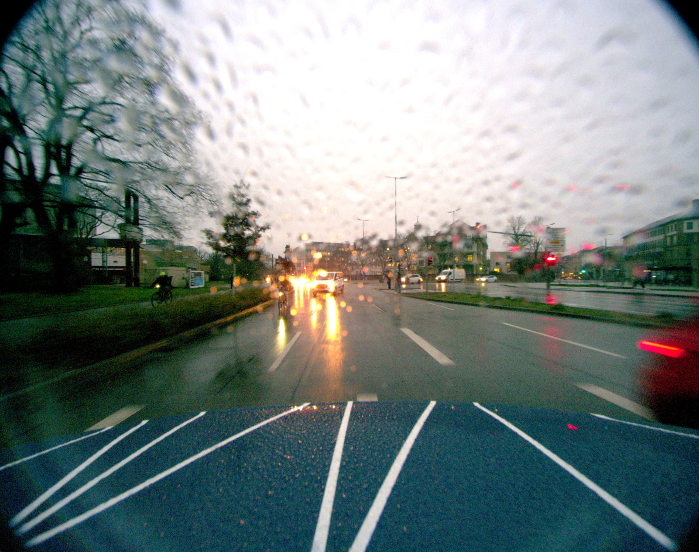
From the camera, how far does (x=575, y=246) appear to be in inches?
922

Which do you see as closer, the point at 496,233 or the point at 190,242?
the point at 190,242

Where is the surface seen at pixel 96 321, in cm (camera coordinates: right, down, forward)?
(-595, 100, 574)

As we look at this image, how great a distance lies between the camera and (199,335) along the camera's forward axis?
24.0 ft

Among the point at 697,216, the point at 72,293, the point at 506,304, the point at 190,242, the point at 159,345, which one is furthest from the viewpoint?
the point at 697,216

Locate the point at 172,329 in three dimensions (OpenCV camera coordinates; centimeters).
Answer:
(-490, 139, 673)

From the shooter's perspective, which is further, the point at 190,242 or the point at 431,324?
the point at 190,242

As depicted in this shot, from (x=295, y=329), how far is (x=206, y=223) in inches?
447

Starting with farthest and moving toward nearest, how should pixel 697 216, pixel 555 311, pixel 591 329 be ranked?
1. pixel 697 216
2. pixel 555 311
3. pixel 591 329

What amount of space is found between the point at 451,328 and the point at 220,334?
7.92m

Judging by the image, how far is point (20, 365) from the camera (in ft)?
13.4

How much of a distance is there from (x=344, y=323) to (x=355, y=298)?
847 centimetres

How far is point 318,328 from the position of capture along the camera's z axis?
7.97 meters

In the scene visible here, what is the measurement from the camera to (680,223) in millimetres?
77013

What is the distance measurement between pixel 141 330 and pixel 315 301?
10.7 m

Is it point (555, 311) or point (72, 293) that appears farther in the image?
point (72, 293)

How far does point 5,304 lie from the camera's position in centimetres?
1045

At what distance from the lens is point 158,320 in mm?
6695

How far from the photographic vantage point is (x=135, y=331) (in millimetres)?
5821

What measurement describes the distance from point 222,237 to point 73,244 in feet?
40.9

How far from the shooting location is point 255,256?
12655mm

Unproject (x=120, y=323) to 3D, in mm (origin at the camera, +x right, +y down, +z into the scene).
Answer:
(-5298, 1032, 5652)

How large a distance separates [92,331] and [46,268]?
22.4 metres
